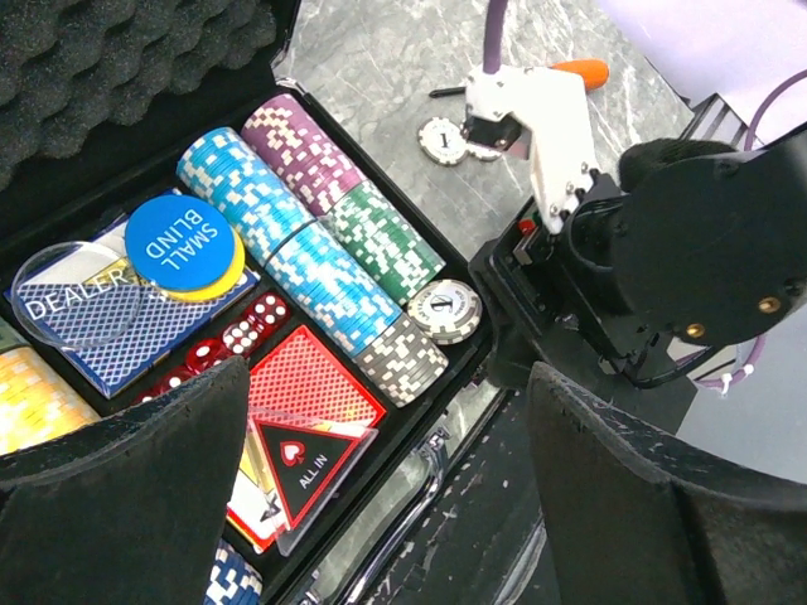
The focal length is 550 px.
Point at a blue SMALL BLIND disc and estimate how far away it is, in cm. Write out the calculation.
Pixel: (178, 233)
Endpoints: (125, 243), (233, 243)
Apparent size = 233 - 125 = 108 px
Actual size ≈ 4.9 cm
Depth = focal length · actual size / apparent size = 550 · 4.9 / 108 = 25.0 cm
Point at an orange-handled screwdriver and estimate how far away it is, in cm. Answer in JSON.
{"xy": [598, 72], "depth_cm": 49.2}
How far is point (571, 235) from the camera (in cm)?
24.7
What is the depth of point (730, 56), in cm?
57.4
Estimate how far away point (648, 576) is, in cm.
7.4
